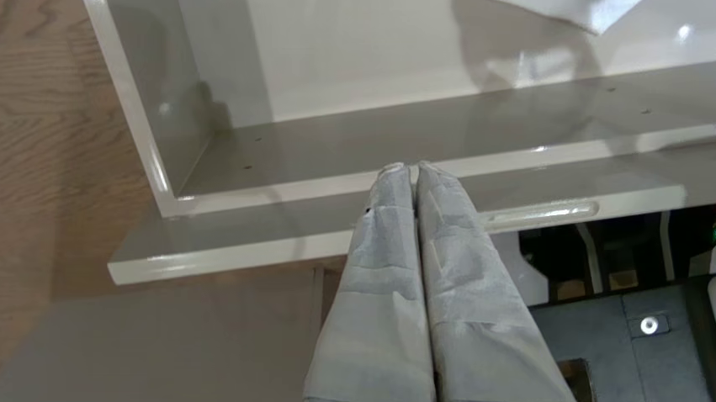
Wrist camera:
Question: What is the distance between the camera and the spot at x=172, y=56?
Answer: The depth is 465 mm.

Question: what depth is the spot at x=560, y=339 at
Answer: Roughly 432 mm from the viewpoint.

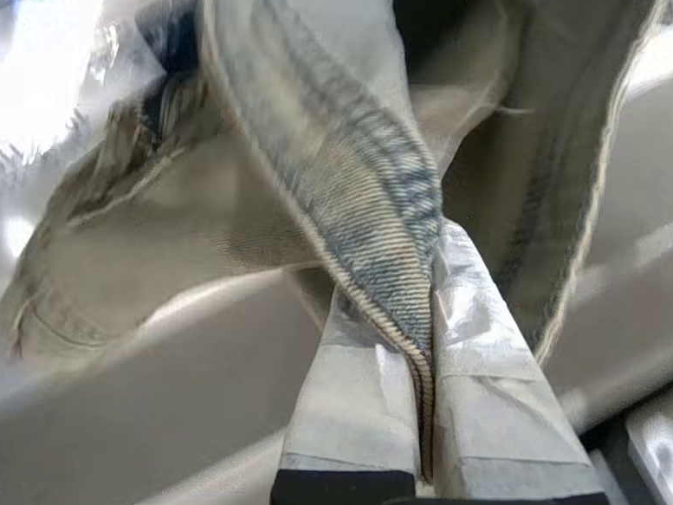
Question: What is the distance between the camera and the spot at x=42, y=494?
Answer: The depth is 369 mm.

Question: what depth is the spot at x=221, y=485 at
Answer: Roughly 336 mm from the viewpoint.

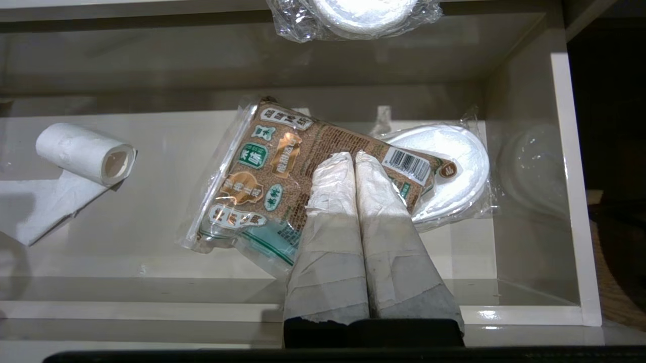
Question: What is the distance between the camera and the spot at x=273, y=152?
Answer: The depth is 358 mm.

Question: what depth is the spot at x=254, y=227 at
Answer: Roughly 343 mm from the viewpoint.

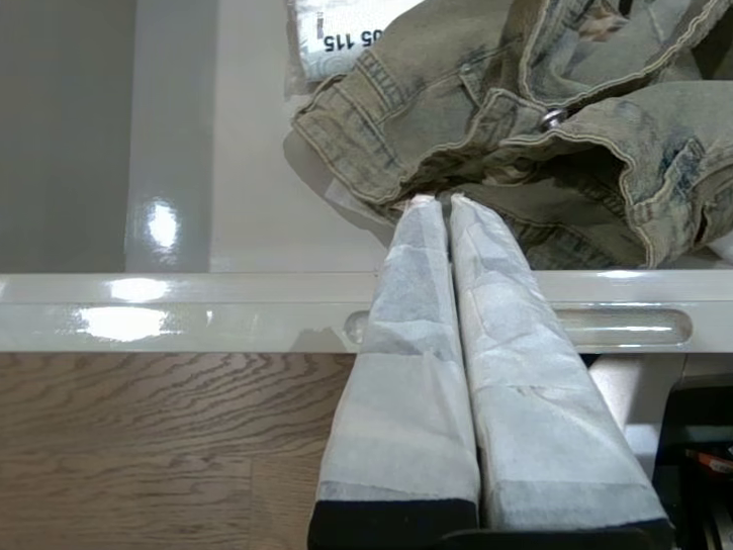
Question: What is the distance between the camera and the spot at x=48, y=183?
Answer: The depth is 394 mm.

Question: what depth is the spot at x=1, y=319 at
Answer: Roughly 267 mm from the viewpoint.

